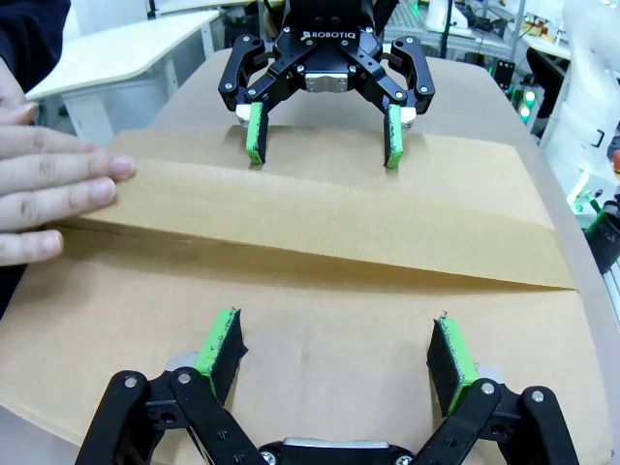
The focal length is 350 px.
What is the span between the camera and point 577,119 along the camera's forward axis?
1.579ft

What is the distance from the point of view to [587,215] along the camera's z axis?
1.823ft

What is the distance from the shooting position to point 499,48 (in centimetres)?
142.1

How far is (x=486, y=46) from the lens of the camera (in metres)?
1.423

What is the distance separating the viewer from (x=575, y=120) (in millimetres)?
487

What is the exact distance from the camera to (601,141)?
0.468 meters

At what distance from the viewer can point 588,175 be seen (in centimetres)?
51.9

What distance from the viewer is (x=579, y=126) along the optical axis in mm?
484
